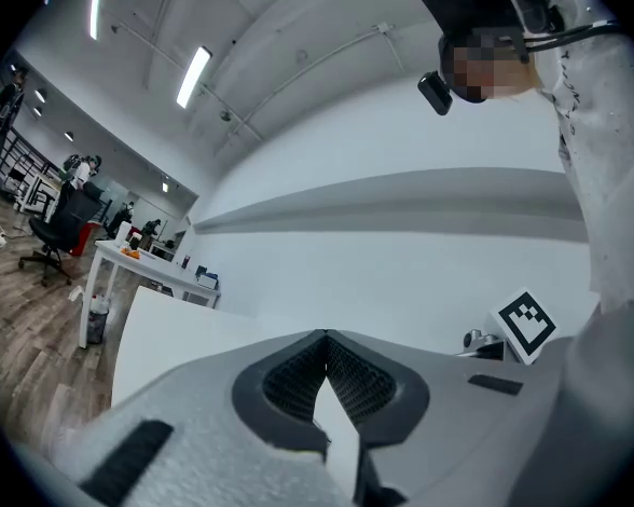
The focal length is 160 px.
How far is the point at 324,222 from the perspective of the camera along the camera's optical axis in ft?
2.929

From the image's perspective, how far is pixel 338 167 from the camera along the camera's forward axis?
75.8 cm

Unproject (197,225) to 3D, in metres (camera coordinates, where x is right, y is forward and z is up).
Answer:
(-2.333, 2.776, 0.527)

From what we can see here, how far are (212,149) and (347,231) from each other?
4.208 m

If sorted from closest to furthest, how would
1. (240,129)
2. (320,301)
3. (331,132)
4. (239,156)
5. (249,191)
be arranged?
(320,301) → (331,132) → (249,191) → (240,129) → (239,156)

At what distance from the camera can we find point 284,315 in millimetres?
778

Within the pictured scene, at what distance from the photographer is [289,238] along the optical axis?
1011mm

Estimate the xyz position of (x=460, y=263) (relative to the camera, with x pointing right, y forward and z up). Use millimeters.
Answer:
(481, 434, -37)

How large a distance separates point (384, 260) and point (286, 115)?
2.561 m

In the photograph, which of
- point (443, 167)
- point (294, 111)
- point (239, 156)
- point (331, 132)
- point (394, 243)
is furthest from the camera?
point (239, 156)

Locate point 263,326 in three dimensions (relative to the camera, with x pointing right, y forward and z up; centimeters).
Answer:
(-27.9, 79.1, -38.0)

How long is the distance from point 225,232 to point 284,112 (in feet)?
6.251

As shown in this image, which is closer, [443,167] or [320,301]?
[443,167]

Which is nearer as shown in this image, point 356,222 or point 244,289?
point 356,222

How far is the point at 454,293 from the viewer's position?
414 millimetres

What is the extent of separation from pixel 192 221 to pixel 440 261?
14.015ft

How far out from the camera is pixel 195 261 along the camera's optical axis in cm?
221.1

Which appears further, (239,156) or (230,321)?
(239,156)

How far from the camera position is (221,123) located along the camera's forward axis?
2.377m

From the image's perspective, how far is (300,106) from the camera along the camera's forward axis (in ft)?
5.800

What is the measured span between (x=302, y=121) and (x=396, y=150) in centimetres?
170.8

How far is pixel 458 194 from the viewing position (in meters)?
0.487

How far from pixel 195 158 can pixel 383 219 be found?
428.0 centimetres
